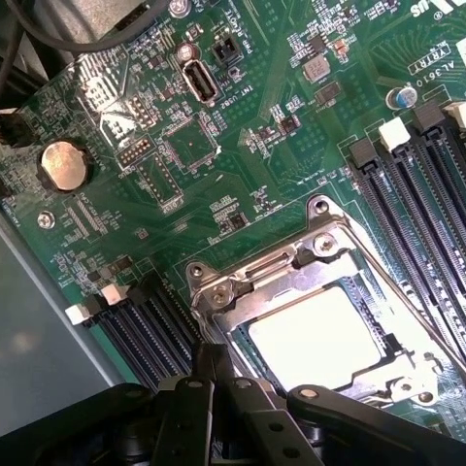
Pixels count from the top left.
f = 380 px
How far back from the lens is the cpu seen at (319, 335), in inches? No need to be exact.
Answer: Around 6 in.
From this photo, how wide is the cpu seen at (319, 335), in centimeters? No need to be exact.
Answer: Around 4 cm.
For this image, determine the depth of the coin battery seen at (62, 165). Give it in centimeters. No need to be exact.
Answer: Around 16 cm.
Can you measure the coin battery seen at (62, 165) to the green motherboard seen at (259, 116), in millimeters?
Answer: Around 80 mm.
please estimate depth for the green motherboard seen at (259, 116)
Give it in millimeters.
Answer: Around 140 mm.
